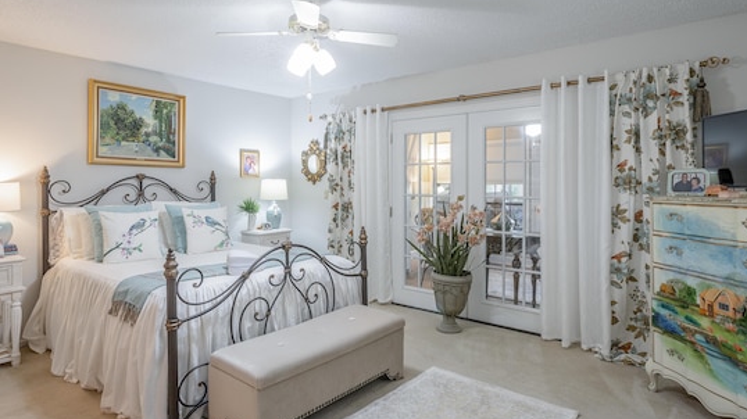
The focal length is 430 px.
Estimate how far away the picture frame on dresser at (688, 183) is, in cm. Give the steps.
Edges: (667, 181), (710, 181)
Real size ≈ 27.3 cm
Size in pixels = 710 − 667 = 43 px
Distance from the camera = focal length × real size / size in pixels = 430 × 27.3 / 43 = 273.0 cm
